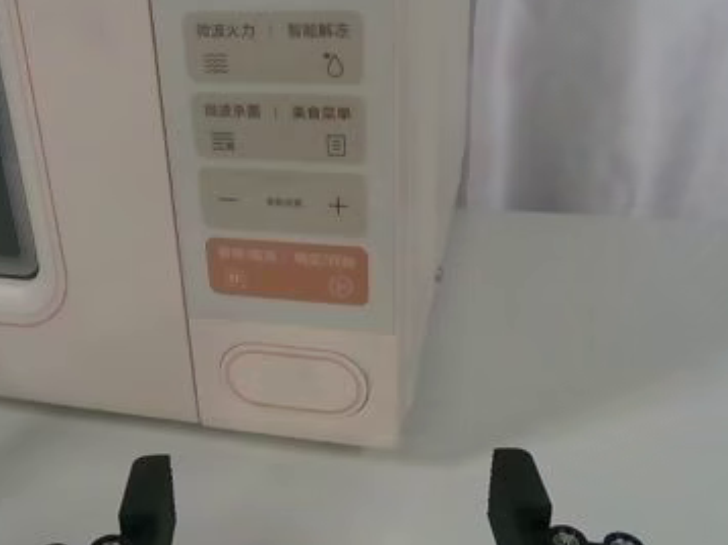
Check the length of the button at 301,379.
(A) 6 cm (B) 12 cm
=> A
